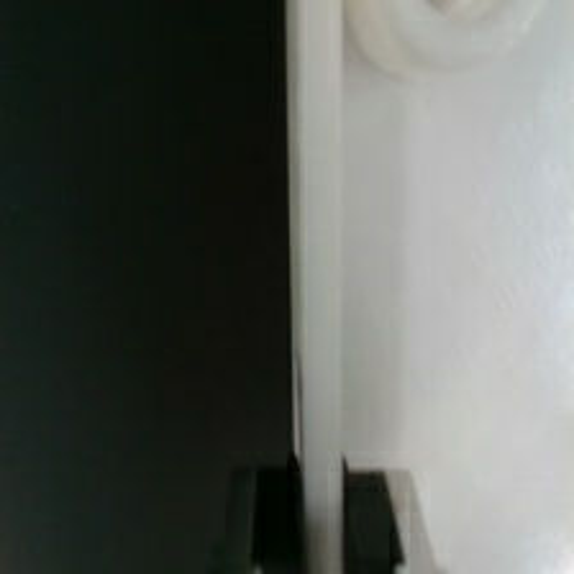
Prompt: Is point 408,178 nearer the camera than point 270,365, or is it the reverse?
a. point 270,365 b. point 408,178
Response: b

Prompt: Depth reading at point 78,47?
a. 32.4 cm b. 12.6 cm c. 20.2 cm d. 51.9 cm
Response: b

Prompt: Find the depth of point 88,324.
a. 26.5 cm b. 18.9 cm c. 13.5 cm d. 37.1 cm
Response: c

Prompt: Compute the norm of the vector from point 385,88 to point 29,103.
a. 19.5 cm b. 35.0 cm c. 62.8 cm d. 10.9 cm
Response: d

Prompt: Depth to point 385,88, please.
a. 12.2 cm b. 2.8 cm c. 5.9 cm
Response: a

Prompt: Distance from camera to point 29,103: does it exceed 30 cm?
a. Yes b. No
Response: b

